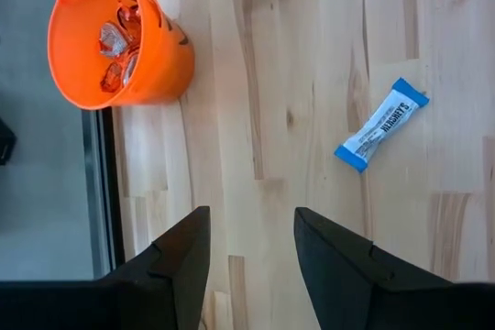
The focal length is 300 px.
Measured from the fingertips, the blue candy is 23.3 centimeters away.
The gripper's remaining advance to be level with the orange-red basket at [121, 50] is 27.4 centimeters.
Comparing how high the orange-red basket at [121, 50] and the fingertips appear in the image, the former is higher.
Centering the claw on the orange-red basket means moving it 13.4 centimeters to the left and 6.6 centimeters up.
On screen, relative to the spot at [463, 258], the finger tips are higher.
